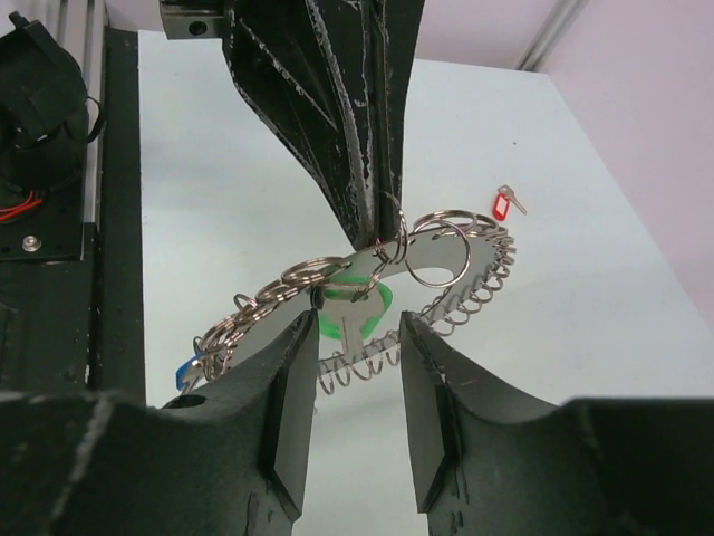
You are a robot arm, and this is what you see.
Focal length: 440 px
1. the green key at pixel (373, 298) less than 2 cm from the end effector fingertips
Yes
